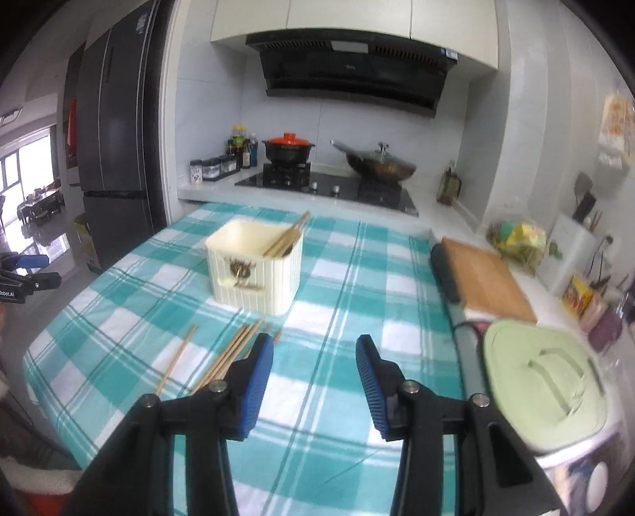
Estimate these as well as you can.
Find the distance between the surface at (437, 271) and the camera. Use mm. Roughly is fine. Use a full sentence. Answer: In this image, the depth of the surface at (437, 271) is roughly 589 mm.
How far does the surface at (434, 291) lie from the point of view of this shot, in mm? Roughly is fine. Use a full sentence. Answer: Seen from the camera, the surface at (434, 291) lies at a depth of 554 mm.
Straight-line distance, the surface at (368, 348) to the surface at (173, 184), in mm? Roughly is fine. Use a full sentence. Answer: The straight-line distance between the surface at (368, 348) and the surface at (173, 184) is 1054 mm.
Report the point-to-point distance between the surface at (206, 276) and the surface at (437, 271). Use mm. Roughly is fine. Use a full sentence. Answer: The real-world distance between the surface at (206, 276) and the surface at (437, 271) is approximately 576 mm.
